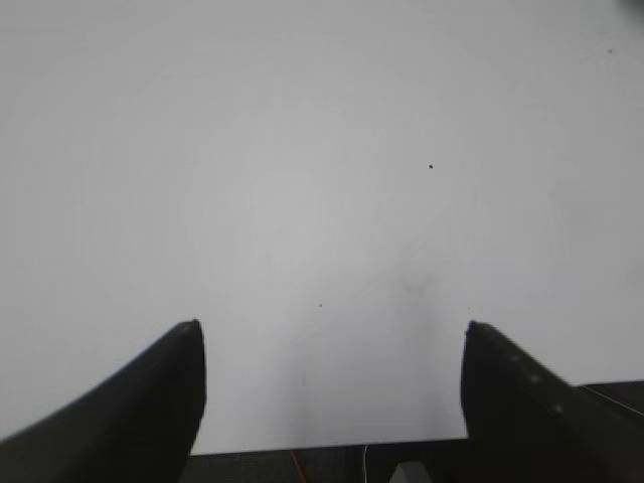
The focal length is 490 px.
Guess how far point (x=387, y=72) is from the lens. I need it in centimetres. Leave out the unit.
32.7
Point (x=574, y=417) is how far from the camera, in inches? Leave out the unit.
3.1
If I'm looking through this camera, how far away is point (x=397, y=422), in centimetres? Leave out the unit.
28.4
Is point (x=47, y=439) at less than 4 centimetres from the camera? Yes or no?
No
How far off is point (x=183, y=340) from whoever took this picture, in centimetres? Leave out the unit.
10.6
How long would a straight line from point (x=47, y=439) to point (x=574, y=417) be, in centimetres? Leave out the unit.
7.9
